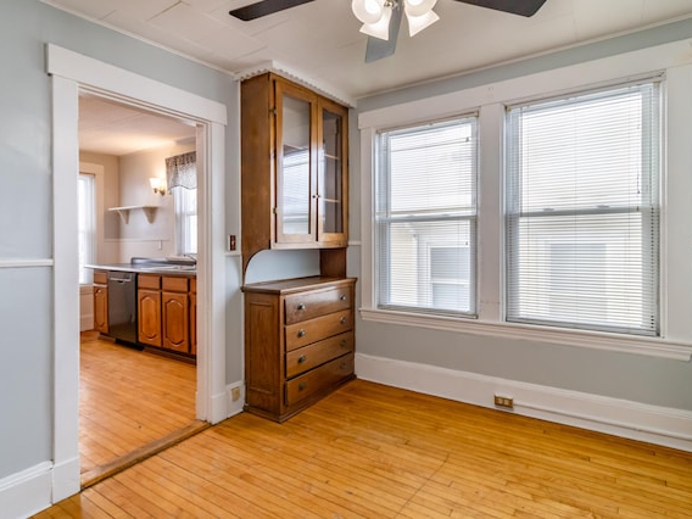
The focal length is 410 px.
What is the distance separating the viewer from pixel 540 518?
1.84 metres

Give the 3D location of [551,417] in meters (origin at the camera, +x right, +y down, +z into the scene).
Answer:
(1.37, 1.05, 2.79)

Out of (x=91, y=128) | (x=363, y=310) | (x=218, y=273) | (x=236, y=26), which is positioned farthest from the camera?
(x=91, y=128)

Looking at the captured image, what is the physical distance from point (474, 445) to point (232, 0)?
2.75m

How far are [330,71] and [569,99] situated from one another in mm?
1601

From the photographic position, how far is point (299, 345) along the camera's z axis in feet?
9.62

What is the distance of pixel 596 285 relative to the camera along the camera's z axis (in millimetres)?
2661

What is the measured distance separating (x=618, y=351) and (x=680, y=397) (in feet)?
1.24

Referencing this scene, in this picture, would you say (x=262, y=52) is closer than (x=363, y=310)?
Yes

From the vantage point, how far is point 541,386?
9.26 ft

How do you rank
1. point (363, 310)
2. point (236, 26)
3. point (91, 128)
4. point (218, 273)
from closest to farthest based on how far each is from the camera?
point (236, 26)
point (218, 273)
point (363, 310)
point (91, 128)

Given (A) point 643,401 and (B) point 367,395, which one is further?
(B) point 367,395

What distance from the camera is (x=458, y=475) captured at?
2155mm

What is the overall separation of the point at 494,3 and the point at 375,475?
221 centimetres

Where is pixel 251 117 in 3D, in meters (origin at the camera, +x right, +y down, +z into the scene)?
(-0.66, -0.98, 2.84)

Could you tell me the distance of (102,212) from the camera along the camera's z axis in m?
5.59

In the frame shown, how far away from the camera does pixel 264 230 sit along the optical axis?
9.18 feet

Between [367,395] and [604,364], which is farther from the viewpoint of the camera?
[367,395]

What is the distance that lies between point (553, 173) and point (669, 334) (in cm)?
117

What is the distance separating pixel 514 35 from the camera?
2.48 m

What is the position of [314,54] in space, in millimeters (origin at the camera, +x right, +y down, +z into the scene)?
(-201, -1318, 2649)

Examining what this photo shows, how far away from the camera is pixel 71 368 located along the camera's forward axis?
203 centimetres

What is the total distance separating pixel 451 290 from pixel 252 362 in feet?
5.17
